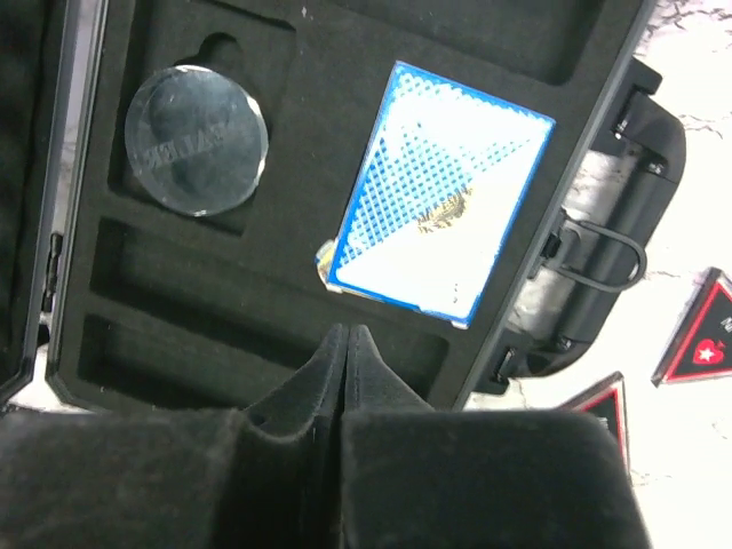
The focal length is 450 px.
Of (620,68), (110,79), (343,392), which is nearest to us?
(343,392)

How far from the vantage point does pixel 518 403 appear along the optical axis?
0.263 m

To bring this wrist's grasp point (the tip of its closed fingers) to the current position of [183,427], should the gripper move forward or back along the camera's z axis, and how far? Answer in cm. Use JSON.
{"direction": "back", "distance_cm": 11.6}

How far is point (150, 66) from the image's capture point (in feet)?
0.652

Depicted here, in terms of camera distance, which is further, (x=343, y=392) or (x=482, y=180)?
(x=482, y=180)

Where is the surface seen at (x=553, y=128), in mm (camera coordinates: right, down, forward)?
(69, -56, 168)

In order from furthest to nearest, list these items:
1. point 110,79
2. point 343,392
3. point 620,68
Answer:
1. point 110,79
2. point 620,68
3. point 343,392

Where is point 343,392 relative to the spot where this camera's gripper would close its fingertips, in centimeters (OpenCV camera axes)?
(0.1, 0.4, -5.9)

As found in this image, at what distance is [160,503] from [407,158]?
158mm

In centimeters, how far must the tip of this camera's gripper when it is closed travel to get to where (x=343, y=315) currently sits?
7.3

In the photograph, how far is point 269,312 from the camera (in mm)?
230

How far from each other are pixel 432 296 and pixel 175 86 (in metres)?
0.146

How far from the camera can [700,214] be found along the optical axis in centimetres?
22.3

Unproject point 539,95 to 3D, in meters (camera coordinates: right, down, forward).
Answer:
(0.064, -0.069, 0.169)

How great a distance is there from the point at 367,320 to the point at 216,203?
0.090m

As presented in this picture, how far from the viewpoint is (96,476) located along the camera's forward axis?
3.1 cm

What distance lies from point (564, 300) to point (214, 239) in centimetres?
18.3

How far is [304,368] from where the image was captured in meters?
0.104

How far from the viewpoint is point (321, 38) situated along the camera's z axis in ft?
0.578

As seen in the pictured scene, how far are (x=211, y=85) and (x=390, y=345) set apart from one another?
145 mm

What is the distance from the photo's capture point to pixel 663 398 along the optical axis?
25.0cm

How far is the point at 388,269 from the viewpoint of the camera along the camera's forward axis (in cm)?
18.5

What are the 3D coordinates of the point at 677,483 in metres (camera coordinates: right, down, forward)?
(0.182, 0.122, 0.262)

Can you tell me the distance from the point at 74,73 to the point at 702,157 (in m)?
0.295

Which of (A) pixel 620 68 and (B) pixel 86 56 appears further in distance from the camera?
(B) pixel 86 56

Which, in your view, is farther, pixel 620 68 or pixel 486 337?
pixel 486 337

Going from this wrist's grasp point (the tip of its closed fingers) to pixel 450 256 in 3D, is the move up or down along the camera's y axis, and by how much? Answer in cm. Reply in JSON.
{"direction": "up", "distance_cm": 2.8}
